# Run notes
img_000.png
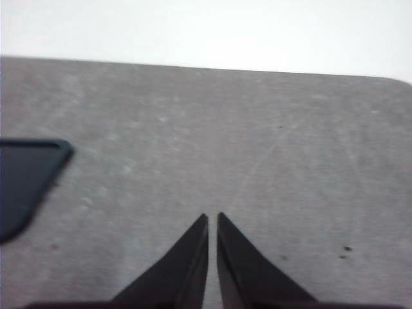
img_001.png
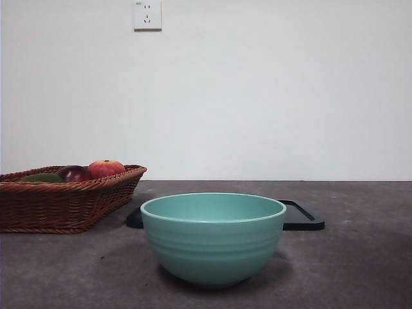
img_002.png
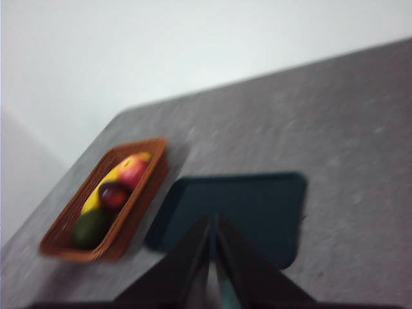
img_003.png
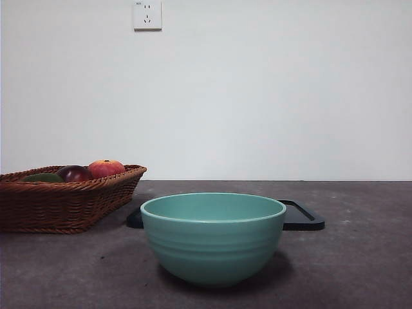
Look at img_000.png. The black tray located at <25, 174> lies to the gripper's left.
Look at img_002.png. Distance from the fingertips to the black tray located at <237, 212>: 14.0 inches.
